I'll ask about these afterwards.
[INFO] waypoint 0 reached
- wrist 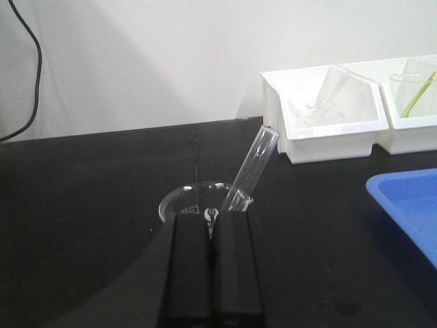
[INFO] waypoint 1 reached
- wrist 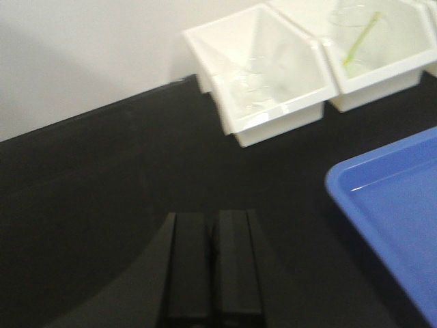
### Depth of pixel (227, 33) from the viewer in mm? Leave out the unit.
602

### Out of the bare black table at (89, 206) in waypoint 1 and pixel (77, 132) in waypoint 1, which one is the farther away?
pixel (77, 132) in waypoint 1

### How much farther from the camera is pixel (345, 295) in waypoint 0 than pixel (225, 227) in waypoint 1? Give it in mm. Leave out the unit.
209

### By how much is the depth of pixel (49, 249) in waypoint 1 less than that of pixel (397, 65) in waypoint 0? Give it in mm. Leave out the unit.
242

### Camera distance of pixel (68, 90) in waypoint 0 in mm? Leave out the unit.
757

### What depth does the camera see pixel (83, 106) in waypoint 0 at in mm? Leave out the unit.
773

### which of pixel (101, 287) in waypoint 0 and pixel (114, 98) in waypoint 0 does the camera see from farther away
pixel (114, 98) in waypoint 0

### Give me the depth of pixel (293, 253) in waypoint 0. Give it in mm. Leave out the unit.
365

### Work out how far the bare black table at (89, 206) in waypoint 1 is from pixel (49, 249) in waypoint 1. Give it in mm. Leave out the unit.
76

